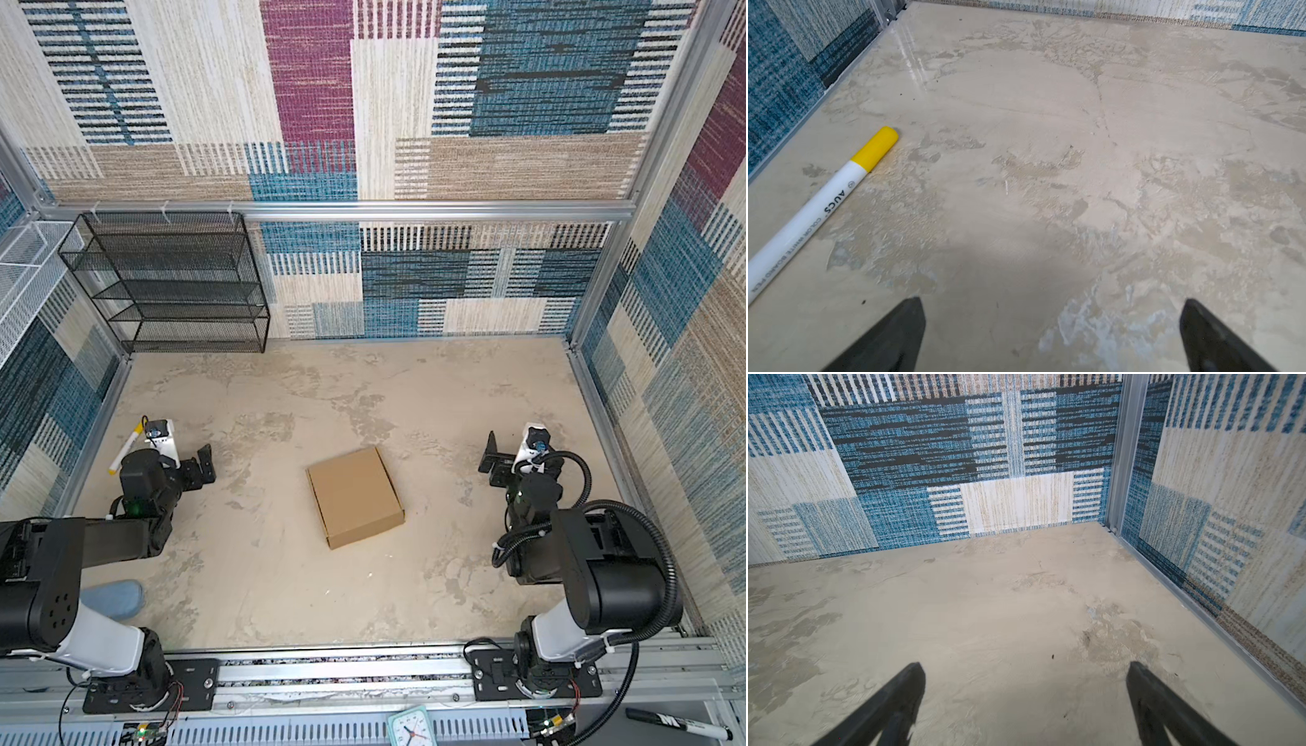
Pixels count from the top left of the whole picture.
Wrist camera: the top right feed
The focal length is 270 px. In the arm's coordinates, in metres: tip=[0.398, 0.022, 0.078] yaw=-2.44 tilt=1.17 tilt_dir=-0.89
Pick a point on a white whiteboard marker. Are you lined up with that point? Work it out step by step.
White whiteboard marker: pixel (802, 220)
Where the gripper would land if lowered vertically: (1047, 344)
Offset right in the picture ≈ -0.154 m
Offset up in the picture ≈ 0.061 m
Picture right, in the arm's axes = (cos(yaw), sin(yaw)) = (cos(-2.44), sin(-2.44)) = (-0.764, -0.645)
Picture up, in the arm's axes = (-sin(yaw), cos(yaw)) = (0.645, -0.764)
Move = offset right · picture right + offset up · picture up = -0.154 · (-0.764, -0.645) + 0.061 · (0.645, -0.764) = (0.157, 0.053) m
Target = tip + move = (0.398, 0.022) + (0.157, 0.053) = (0.555, 0.075) m
Length of the move = √(0.157² + 0.053²) = 0.166 m
Lined up (within 0.02 m)? 0.166 ≥ 0.02, so no
